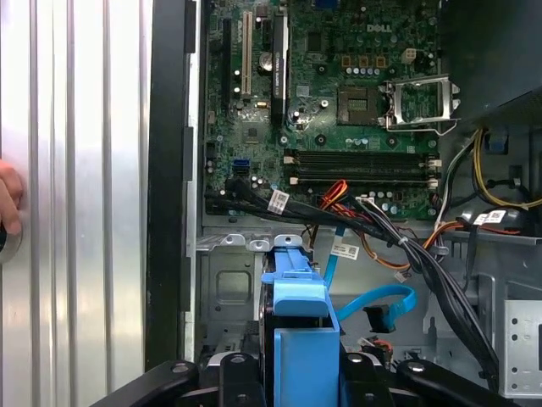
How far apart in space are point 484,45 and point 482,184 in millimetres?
125

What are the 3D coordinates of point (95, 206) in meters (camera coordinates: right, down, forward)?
(-0.187, -0.001, 0.360)

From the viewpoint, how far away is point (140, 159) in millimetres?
363

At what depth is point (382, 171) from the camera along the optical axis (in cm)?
34.0

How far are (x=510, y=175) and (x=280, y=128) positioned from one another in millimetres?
253

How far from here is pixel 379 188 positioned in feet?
1.12

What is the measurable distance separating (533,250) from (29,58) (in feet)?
1.63

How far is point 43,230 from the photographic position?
0.36m

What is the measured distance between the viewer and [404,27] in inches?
13.71

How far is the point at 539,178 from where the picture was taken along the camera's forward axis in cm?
35.1

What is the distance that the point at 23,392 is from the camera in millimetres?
355

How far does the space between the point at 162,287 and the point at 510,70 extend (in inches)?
11.77

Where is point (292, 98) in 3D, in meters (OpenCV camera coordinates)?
(0.025, -0.112, 0.348)

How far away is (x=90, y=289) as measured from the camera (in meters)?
0.36

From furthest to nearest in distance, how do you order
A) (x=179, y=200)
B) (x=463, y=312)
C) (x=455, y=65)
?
(x=455, y=65) → (x=463, y=312) → (x=179, y=200)

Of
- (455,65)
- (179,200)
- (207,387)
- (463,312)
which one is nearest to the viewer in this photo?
(207,387)

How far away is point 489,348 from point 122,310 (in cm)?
33.8

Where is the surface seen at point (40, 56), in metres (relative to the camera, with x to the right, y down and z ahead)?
(-0.248, -0.164, 0.361)

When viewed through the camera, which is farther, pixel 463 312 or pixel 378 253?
pixel 378 253

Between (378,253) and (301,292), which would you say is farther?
(378,253)

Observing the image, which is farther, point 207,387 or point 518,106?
point 518,106

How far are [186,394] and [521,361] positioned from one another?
0.694 ft

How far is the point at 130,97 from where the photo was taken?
363 millimetres
